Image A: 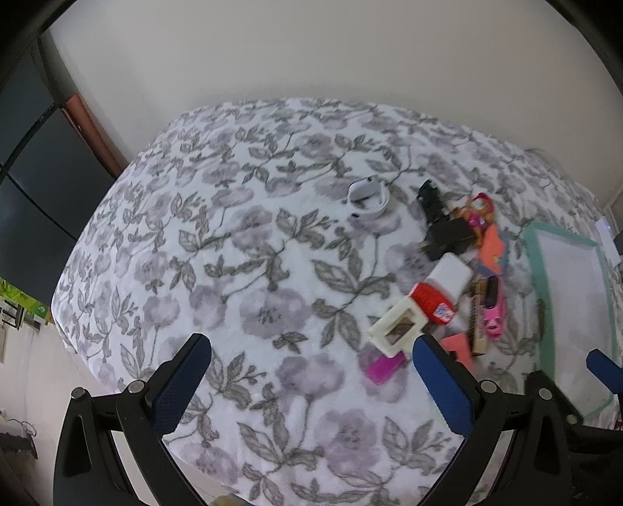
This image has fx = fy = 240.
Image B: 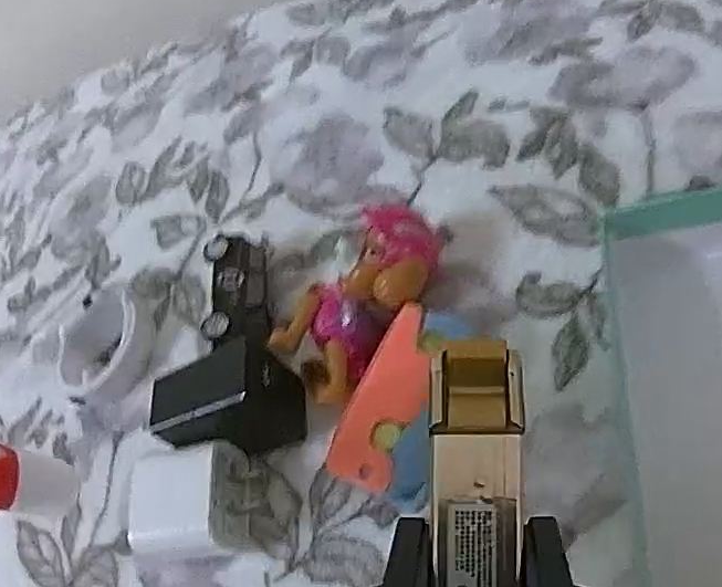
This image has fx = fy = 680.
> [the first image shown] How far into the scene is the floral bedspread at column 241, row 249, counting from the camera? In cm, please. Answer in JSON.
{"result_cm": 29}
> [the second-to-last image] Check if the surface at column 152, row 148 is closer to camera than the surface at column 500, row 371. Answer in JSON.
{"result": false}
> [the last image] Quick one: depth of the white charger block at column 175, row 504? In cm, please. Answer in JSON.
{"result_cm": 24}
